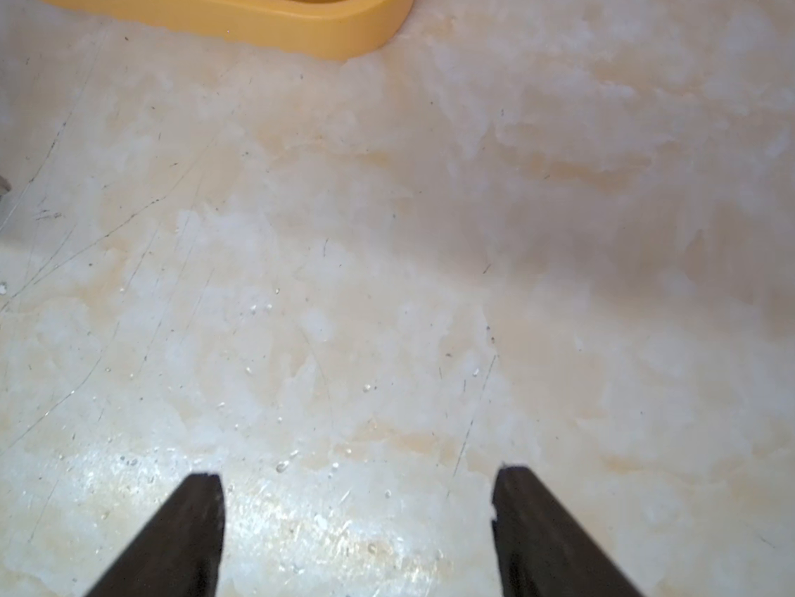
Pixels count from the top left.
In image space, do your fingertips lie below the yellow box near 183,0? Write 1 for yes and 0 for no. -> 1
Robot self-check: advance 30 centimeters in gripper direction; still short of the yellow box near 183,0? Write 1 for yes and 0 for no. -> 0
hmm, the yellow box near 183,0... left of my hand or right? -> left
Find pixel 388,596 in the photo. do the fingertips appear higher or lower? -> higher
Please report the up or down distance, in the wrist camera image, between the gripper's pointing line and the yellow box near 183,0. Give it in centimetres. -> 8.3 centimeters up
